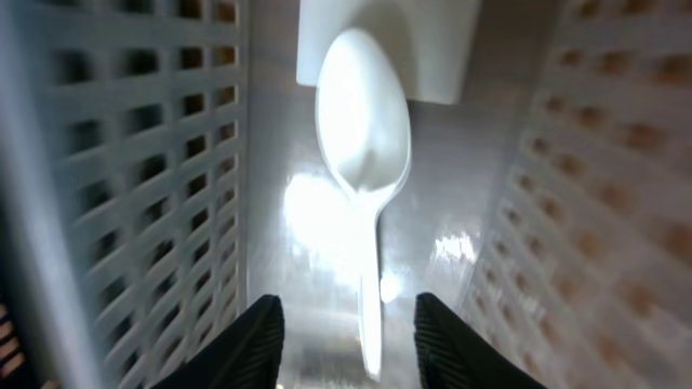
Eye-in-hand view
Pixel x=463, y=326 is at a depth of 72mm.
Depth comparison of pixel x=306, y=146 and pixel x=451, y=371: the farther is pixel x=306, y=146.
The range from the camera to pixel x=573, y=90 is 124mm.
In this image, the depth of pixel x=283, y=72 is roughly 129mm.
